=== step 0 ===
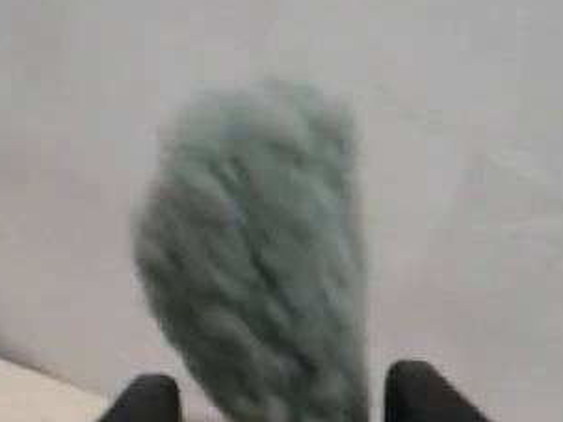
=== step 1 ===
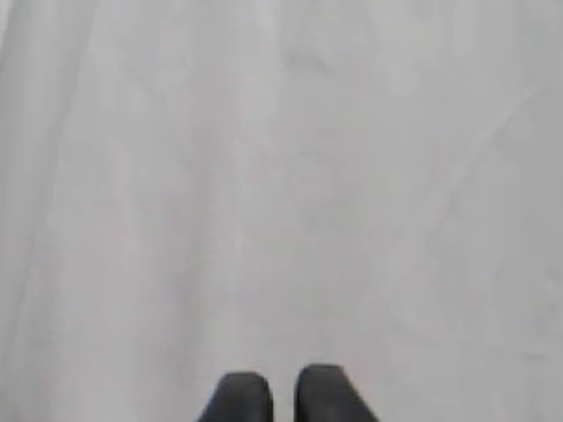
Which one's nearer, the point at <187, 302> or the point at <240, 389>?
The point at <240, 389>
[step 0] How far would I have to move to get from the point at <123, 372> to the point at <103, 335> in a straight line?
2.5 cm
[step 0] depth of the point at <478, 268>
34.4 cm
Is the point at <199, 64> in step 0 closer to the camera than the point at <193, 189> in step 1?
Yes
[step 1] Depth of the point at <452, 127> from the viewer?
84.7 cm
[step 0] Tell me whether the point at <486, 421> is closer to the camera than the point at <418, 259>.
Yes
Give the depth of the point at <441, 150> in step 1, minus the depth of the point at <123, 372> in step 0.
41.8 cm
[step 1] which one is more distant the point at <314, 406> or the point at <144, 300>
The point at <144, 300>
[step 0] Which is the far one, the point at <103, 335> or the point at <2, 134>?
The point at <103, 335>
